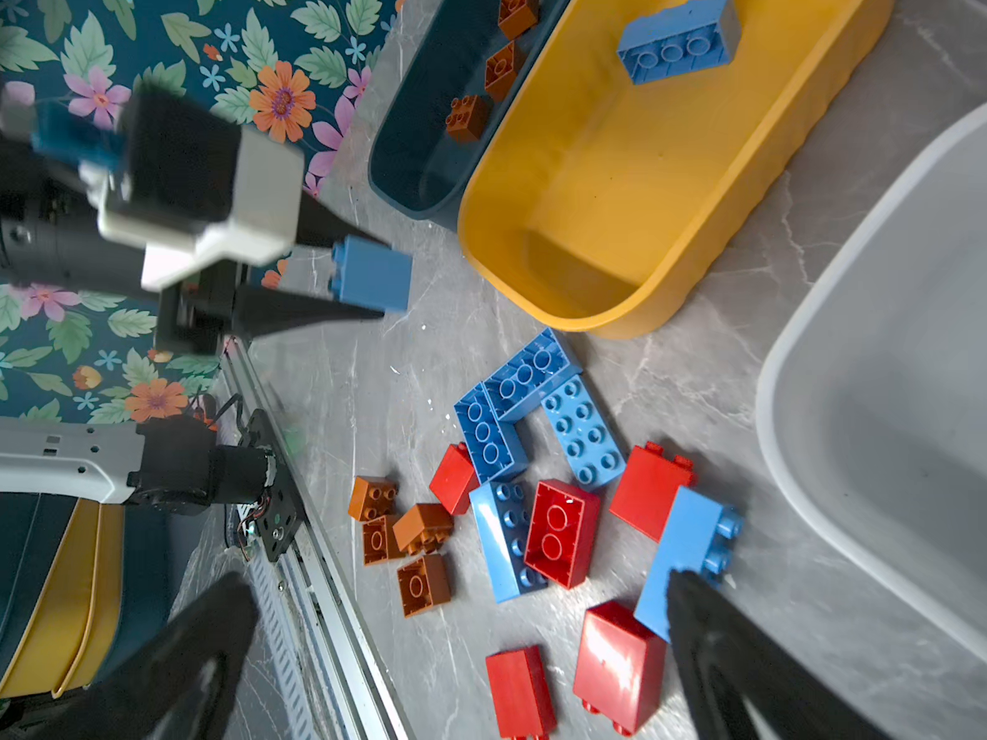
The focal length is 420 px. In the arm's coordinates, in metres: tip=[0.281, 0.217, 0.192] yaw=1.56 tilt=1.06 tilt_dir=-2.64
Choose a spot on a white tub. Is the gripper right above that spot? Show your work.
White tub: pixel (892, 389)
Where the gripper would land: (677, 570)
Gap right in the image ≈ 0.099 m
Gap up in the image ≈ 0.068 m
Image right, in the arm's axes = (cos(yaw), sin(yaw)) = (cos(1.56), sin(1.56)) = (0.011, 1.000)
Image up, in the arm's axes = (-sin(yaw), cos(yaw)) = (-1.000, 0.011)
Move = gap right * image right + gap up * image up = 0.099 * (0.011, 1.000) + 0.068 * (-1.000, 0.011) = (-0.067, 0.100) m
Target = tip + move = (0.281, 0.217) + (-0.067, 0.100) = (0.214, 0.317) m
Length of the move = sqrt((-0.067)^2 + 0.100^2) = 0.120 m
Lined up (within 0.02 m)? 0.120 >= 0.02, so no
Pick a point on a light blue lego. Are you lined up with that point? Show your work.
Light blue lego: pixel (688, 38)
Where the gripper would land: (677, 570)
Gap right in the image ≈ 0.069 m
Gap up in the image ≈ 0.272 m
Image right, in the arm's axes = (cos(yaw), sin(yaw)) = (cos(1.56), sin(1.56)) = (0.011, 1.000)
Image up, in the arm's axes = (-sin(yaw), cos(yaw)) = (-1.000, 0.011)
Move = gap right * image right + gap up * image up = 0.069 * (0.011, 1.000) + 0.272 * (-1.000, 0.011) = (-0.271, 0.072) m
Target = tip + move = (0.281, 0.217) + (-0.271, 0.072) = (0.010, 0.289) m
Length of the move = sqrt((-0.271)^2 + 0.072^2) = 0.280 m
Lined up (within 0.02 m)? 0.280 >= 0.02, so no
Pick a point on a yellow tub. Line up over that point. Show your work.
Yellow tub: pixel (622, 175)
Where the gripper would land: (677, 570)
Gap right in the image ≈ 0.013 m (as if seen from straight overhead; perspective puts the point's pixel left of the landing spot)
Gap up in the image ≈ 0.229 m
Image right, in the arm's axes = (cos(yaw), sin(yaw)) = (cos(1.56), sin(1.56)) = (0.011, 1.000)
Image up, in the arm's axes = (-sin(yaw), cos(yaw)) = (-1.000, 0.011)
Move = gap right * image right + gap up * image up = 0.013 * (0.011, 1.000) + 0.229 * (-1.000, 0.011) = (-0.229, 0.016) m
Target = tip + move = (0.281, 0.217) + (-0.229, 0.016) = (0.052, 0.233) m
Length of the move = sqrt((-0.229)^2 + 0.016^2) = 0.230 m
Lined up before moving (within 0.02 m)? 0.230 >= 0.02, so no
